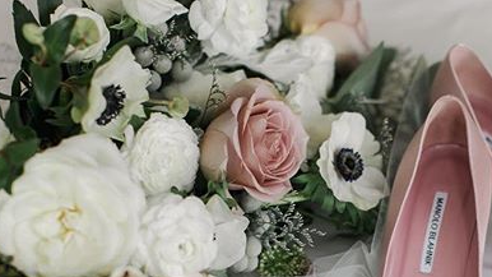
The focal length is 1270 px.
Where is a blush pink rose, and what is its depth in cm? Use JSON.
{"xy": [255, 142], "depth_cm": 68.5}
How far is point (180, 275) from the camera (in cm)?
61.6
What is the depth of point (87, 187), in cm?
56.4
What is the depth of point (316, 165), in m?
0.736
